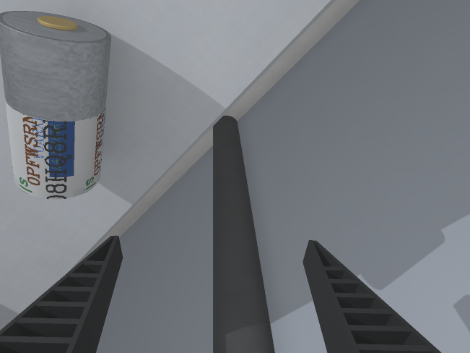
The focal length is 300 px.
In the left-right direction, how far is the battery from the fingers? 2.0 in left
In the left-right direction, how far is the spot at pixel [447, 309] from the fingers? 8.8 in right
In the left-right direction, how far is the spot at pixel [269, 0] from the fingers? 0.8 in right
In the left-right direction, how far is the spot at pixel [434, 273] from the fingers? 9.1 in right
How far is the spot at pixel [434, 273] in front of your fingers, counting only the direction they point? 4.3 in
